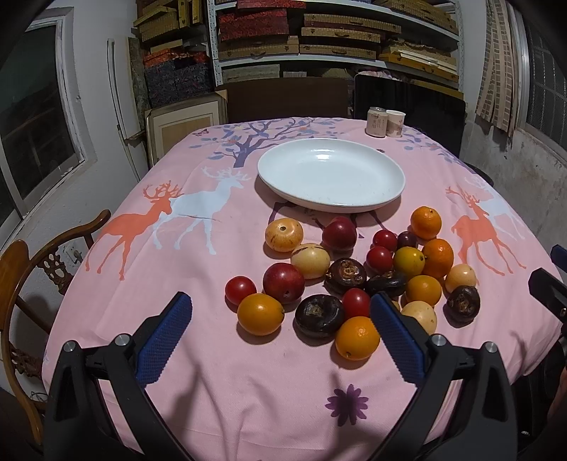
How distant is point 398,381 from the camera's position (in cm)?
13.0

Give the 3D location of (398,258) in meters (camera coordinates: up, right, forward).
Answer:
(-0.027, 0.126, 0.208)

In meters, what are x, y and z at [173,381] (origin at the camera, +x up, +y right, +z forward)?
(-0.125, -0.091, 0.137)

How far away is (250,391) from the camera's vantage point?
0.135m

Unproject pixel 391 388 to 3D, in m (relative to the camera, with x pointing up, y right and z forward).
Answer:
(-0.125, 0.090, 0.127)

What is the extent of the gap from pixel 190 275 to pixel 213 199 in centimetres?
15.3

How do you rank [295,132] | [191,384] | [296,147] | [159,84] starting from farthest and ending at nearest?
[159,84]
[295,132]
[296,147]
[191,384]

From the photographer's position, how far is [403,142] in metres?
0.548

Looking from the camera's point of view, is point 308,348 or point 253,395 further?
point 308,348

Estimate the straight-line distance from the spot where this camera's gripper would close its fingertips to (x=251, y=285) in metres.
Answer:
0.075

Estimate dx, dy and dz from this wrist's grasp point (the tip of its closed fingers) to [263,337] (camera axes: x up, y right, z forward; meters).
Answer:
(-0.057, -0.015, 0.047)

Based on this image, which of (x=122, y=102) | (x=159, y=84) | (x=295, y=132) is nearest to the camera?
(x=295, y=132)

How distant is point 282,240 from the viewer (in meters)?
0.240

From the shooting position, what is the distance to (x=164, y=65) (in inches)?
43.46

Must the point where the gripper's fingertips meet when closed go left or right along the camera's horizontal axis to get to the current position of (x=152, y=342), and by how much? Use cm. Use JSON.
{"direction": "left", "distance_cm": 4.9}

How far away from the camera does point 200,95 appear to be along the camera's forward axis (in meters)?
1.236

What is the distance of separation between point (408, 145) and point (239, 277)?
0.615 meters

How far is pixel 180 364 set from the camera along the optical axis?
151 mm

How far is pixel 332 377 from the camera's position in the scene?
143 mm

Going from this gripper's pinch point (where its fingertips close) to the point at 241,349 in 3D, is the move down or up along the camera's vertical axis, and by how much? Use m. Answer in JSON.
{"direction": "down", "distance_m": 0.065}

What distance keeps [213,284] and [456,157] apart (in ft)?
2.319

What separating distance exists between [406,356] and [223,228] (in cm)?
26.5

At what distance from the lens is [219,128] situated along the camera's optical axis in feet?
2.274

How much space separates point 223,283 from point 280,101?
55.51 inches

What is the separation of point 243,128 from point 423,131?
1372 mm

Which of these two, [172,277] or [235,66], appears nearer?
[172,277]
